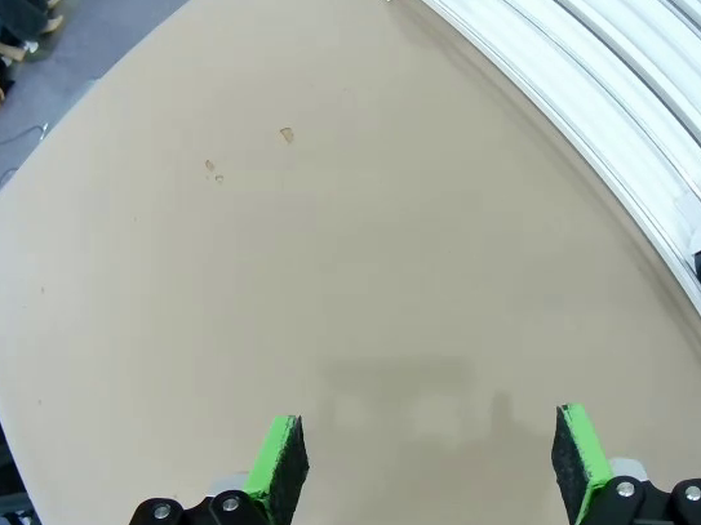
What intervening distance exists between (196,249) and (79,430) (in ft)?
0.58

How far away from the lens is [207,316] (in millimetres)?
288

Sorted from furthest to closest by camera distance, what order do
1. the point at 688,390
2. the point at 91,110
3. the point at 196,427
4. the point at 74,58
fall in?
the point at 74,58 → the point at 91,110 → the point at 196,427 → the point at 688,390

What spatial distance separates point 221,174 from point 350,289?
0.394 ft

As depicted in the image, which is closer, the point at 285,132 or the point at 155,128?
the point at 285,132

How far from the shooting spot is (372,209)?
27.1cm

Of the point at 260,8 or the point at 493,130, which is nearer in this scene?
the point at 493,130

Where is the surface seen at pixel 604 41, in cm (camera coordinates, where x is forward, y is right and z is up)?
(24.1, 15.8, 14.0)

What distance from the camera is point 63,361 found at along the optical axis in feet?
1.05

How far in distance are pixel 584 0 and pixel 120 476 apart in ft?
1.51

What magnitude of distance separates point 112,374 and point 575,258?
313mm

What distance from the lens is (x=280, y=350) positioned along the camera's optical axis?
27.1cm

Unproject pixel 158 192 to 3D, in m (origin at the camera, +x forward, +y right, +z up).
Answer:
(0.316, -0.138, 0.051)

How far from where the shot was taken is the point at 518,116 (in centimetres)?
25.6

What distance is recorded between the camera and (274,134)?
11.72 inches

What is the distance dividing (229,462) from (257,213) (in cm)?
15.8

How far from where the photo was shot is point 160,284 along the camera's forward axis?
302mm

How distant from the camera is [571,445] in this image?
0.361ft

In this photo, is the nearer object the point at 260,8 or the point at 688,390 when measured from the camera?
the point at 688,390

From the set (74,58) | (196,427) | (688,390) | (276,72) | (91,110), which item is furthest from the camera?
(74,58)

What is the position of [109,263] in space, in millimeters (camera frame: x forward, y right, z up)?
(319, -180, 0)

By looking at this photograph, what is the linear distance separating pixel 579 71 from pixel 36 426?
0.48 m

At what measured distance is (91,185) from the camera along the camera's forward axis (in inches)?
13.37
